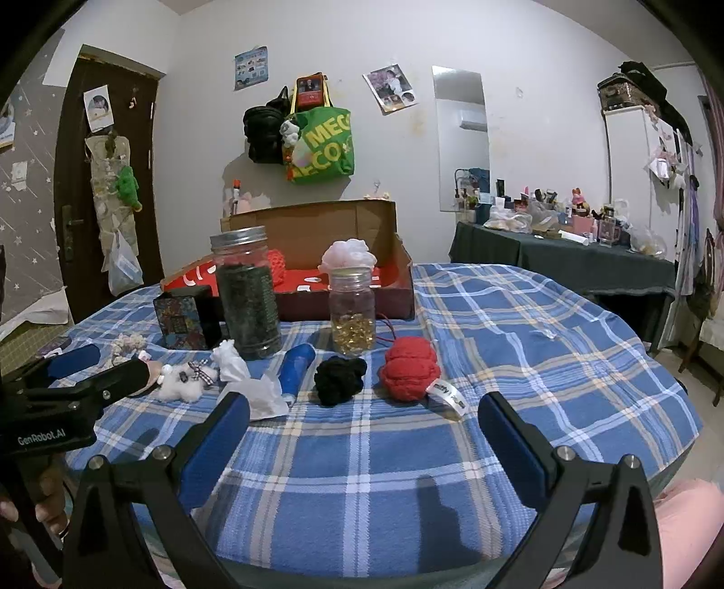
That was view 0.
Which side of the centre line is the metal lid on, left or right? Left.
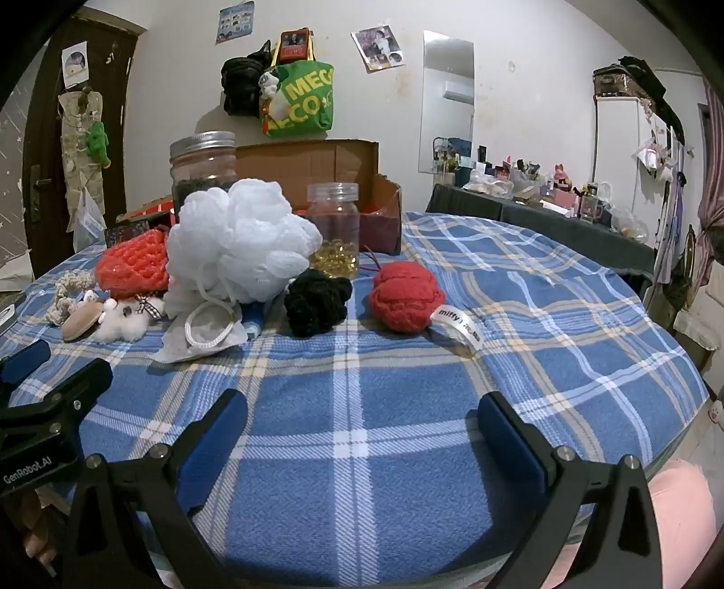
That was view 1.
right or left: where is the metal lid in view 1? Left.
